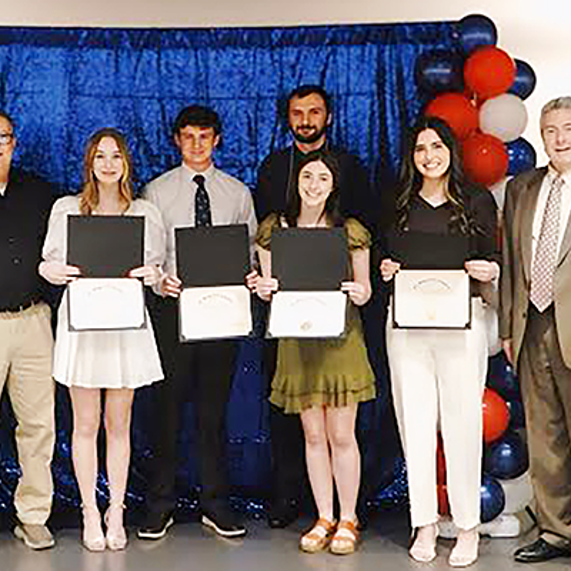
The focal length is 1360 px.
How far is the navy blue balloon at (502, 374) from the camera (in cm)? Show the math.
Endpoints: (503, 353), (503, 397)
Physical size ≈ 18.0 cm
Apparent size = 397 - 353 = 44 px
Depth = focal length · physical size / apparent size = 1360 · 18.0 / 44 = 556.4 cm
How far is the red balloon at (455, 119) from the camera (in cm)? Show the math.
Endpoints: (435, 97), (478, 129)
Physical size ≈ 21.2 cm
Apparent size = √((478 - 435)² + (129 - 97)²) = 54 px
Depth = focal length · physical size / apparent size = 1360 · 21.2 / 54 = 533.9 cm
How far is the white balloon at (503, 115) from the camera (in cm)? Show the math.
Endpoints: (478, 117), (528, 117)
Physical size ≈ 19.7 cm
Apparent size = 528 - 478 = 50 px
Depth = focal length · physical size / apparent size = 1360 · 19.7 / 50 = 535.8 cm
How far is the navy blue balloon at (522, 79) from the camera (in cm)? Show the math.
Endpoints: (527, 62), (519, 97)
Physical size ≈ 14.6 cm
Apparent size = √((527 - 519)² + (97 - 62)²) = 36 px
Depth = focal length · physical size / apparent size = 1360 · 14.6 / 36 = 551.6 cm
